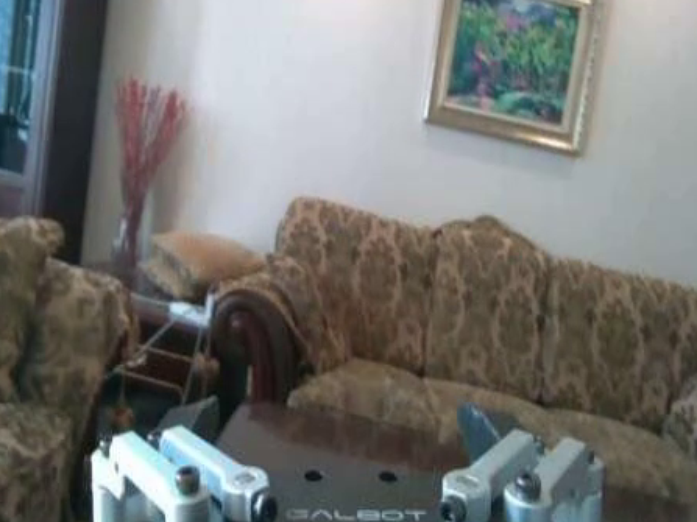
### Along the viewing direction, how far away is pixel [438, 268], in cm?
248.5 centimeters

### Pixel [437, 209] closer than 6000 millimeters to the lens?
yes

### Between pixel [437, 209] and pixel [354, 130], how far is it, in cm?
54.7 centimeters

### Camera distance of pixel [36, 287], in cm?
129.1 centimeters

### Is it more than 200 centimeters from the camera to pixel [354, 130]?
yes

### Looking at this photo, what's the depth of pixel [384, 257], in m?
2.455 meters

